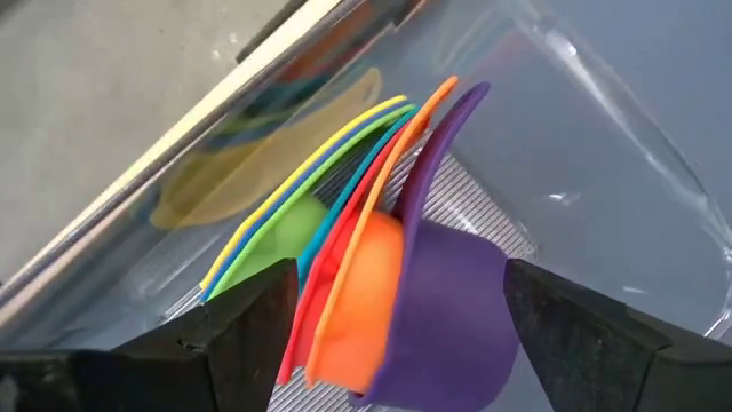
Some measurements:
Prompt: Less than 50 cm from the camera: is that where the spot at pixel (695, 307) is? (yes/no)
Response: Yes.

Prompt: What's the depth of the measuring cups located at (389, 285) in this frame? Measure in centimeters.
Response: About 13.2 cm.

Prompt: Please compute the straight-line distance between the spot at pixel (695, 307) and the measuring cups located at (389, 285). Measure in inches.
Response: About 7.8 in.

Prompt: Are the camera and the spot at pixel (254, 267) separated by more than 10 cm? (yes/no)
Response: Yes.

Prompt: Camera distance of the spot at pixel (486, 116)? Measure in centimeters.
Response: About 21.2 cm.

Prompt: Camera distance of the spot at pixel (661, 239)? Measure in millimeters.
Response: About 210 mm.

